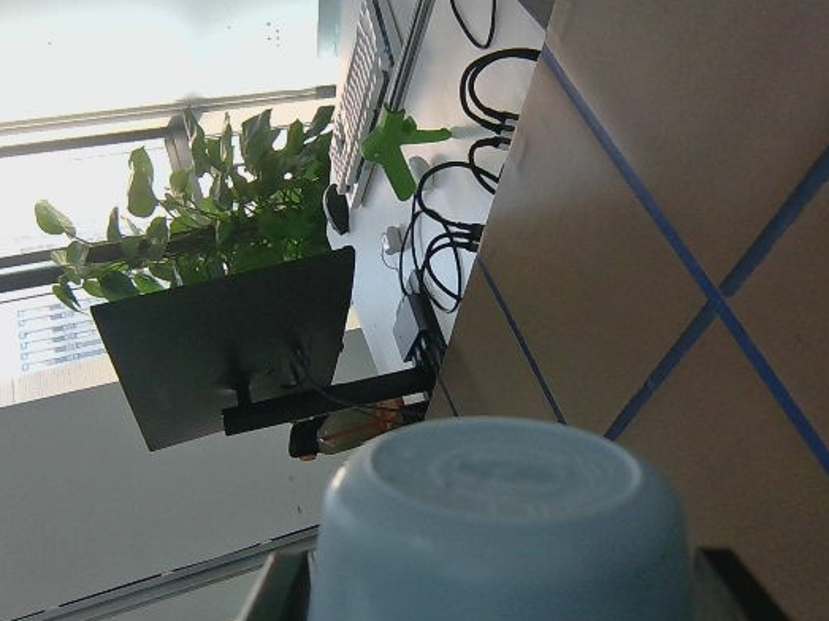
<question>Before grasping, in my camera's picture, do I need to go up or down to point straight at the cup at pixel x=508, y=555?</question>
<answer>up</answer>
